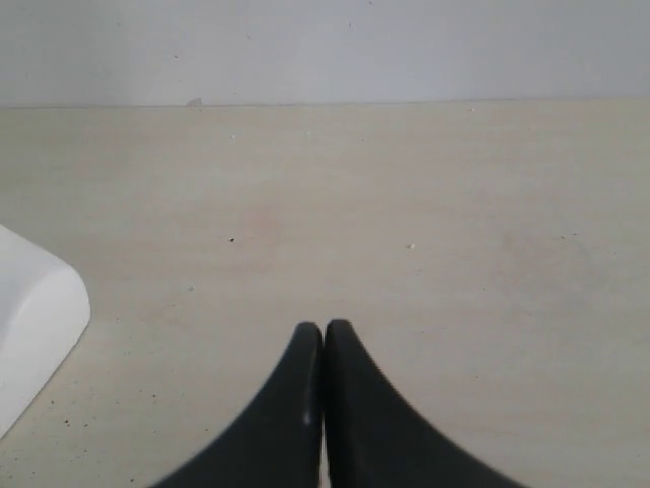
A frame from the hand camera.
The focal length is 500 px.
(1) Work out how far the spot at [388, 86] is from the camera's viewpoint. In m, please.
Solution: Somewhere near 0.655 meters.
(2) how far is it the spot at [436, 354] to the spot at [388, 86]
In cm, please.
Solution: About 41.7 centimeters.
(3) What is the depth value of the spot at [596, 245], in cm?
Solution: The depth is 41.8 centimeters.
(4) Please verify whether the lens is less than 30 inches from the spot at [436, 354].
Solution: Yes.
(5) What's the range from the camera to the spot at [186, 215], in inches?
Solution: Roughly 18.7 inches from the viewpoint.
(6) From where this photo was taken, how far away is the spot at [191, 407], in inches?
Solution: 12.1 inches.
